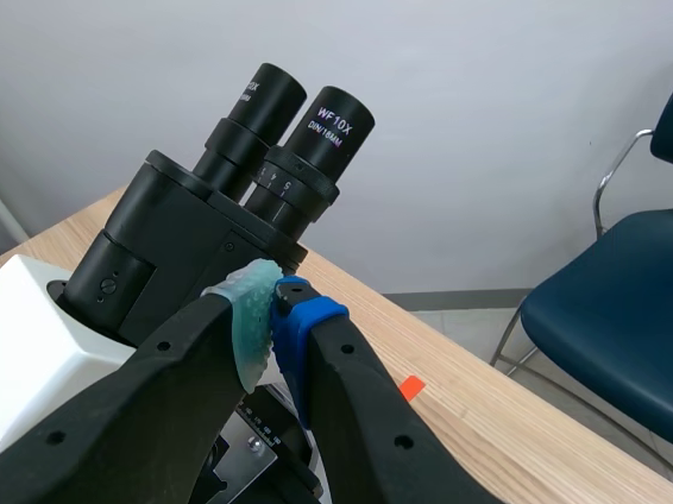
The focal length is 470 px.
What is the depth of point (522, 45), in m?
0.878
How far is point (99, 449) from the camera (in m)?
0.063
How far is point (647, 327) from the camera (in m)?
0.819
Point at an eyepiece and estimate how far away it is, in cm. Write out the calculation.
Position in the image: (297, 177)
Endpoints: (270, 223), (353, 97)
Apparent span = sqrt((353 - 270)**2 + (223 - 97)**2) = 151 px
True span ~ 6.1 cm
Depth = focal length * true span / apparent span = 470 * 6.1 / 151 = 19.0 cm
